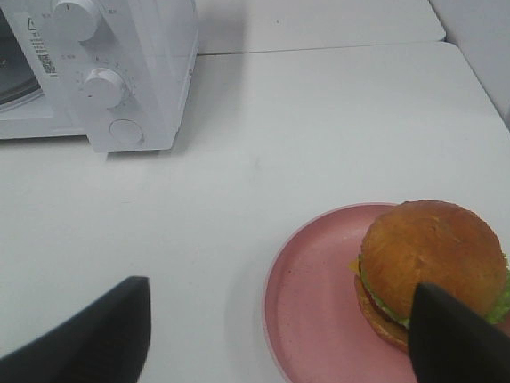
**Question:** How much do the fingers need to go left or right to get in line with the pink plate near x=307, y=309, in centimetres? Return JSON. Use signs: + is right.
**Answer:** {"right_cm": 2.4}

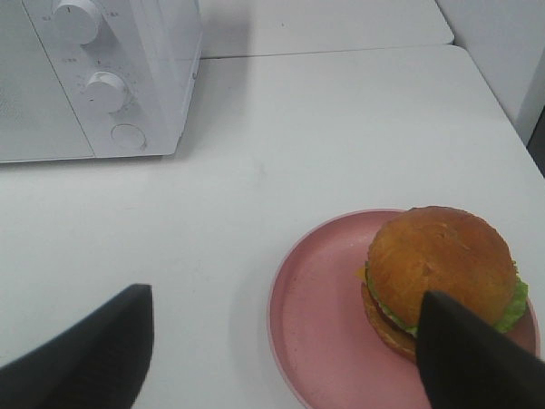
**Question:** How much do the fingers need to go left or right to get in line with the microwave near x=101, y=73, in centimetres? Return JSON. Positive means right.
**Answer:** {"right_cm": -17.7}

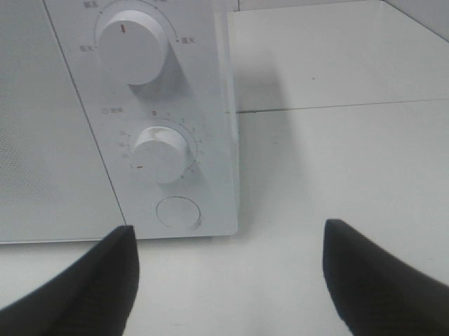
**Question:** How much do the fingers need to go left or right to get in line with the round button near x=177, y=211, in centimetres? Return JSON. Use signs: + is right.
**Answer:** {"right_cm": -3.5}

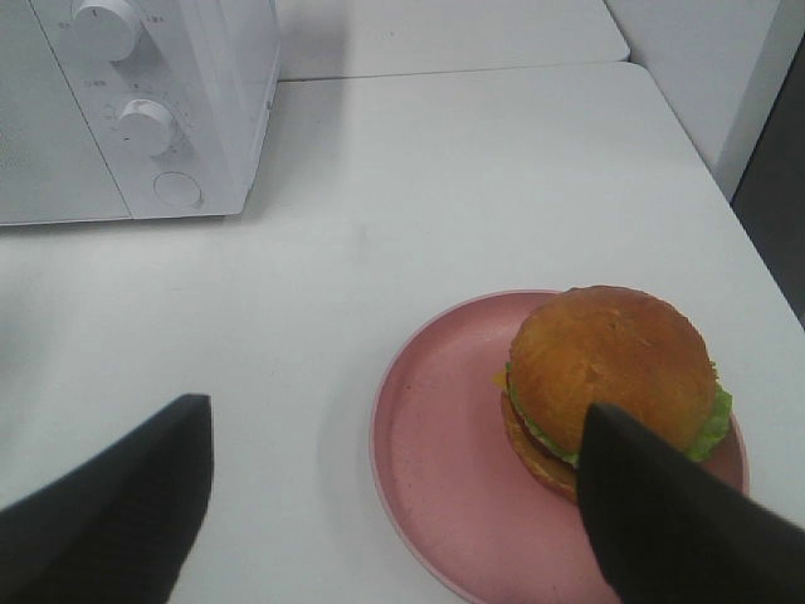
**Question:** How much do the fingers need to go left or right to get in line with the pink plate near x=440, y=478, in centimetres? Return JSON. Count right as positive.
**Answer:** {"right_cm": 2.6}

